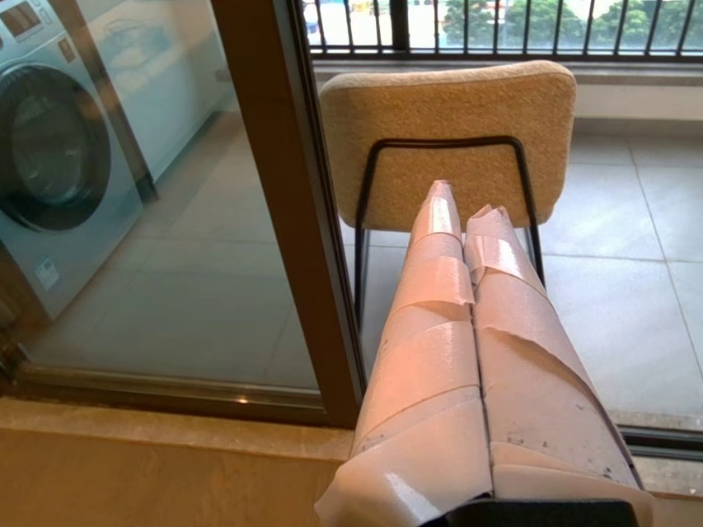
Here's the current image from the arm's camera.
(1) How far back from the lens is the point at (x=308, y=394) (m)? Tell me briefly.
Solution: Measured from the camera, the point at (x=308, y=394) is 1.383 m away.
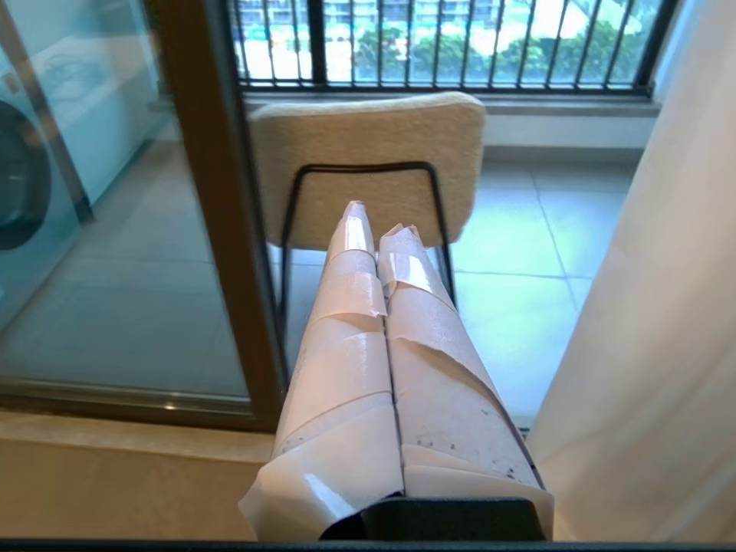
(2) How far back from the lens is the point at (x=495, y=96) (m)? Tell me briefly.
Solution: Measured from the camera, the point at (x=495, y=96) is 2.405 m away.
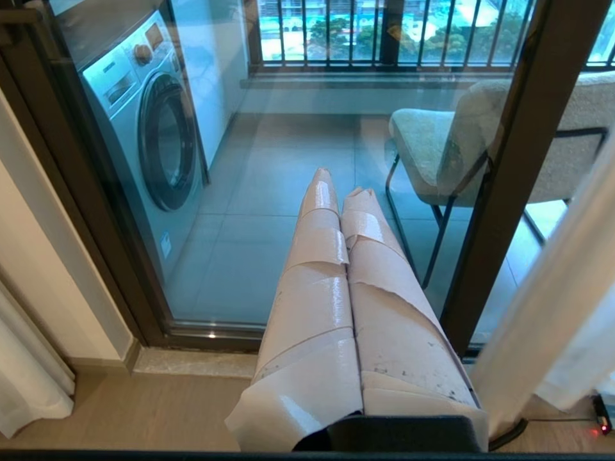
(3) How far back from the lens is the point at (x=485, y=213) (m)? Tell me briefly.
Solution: Measured from the camera, the point at (x=485, y=213) is 0.935 m away.
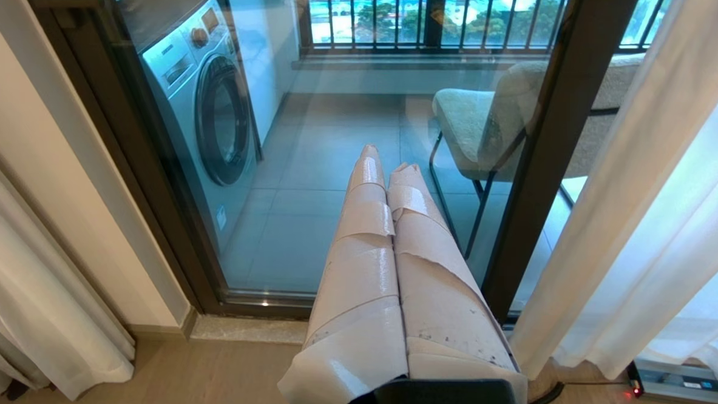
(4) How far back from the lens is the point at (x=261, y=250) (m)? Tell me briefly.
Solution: Measured from the camera, the point at (x=261, y=250) is 1.224 m away.
